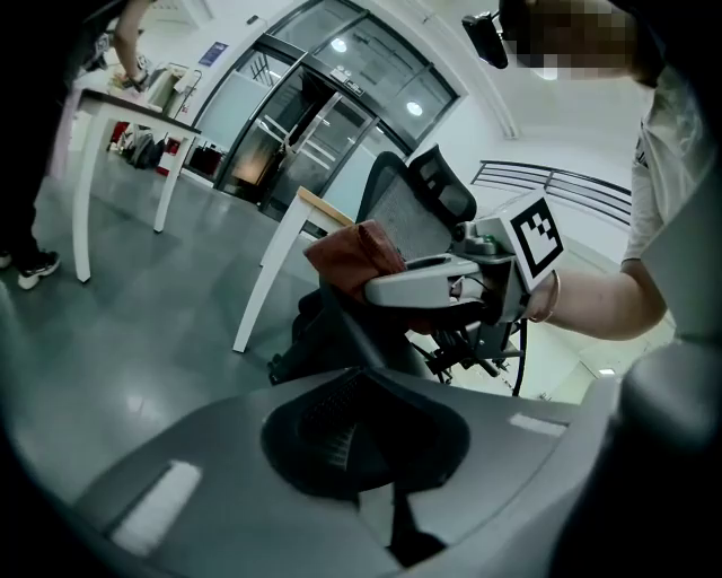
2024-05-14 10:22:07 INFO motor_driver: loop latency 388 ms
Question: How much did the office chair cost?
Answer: Can't tell from the photo.

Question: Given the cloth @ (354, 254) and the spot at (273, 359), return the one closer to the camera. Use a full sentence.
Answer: Of the cloth @ (354, 254) and the spot at (273, 359), the camera is closer to the cloth @ (354, 254).

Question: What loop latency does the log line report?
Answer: 388 ms

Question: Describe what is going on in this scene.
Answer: In a bright indoor room with a grey floor, a person on the right is holding a gripper device with a black-and-white marker on it, and the gripper has a reddish-brown item in its jaws. An office chair and white-legged tables stand nearby. Another person is by a table on the left, and there are glass doors in the background.

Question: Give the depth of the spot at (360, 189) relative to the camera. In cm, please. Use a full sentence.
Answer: The distance from the camera to the spot at (360, 189) comes out to 278.0 centimetres.

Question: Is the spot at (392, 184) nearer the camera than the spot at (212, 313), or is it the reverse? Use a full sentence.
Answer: Of the two, the spot at (392, 184) and the spot at (212, 313), the one nearest the camera is the spot at (392, 184).

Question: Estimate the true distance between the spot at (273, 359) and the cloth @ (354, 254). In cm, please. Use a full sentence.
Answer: The estimated distance from the cloth @ (354, 254) to the spot at (273, 359) is 76.9 centimetres.

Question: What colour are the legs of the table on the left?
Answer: The table's legs are white.

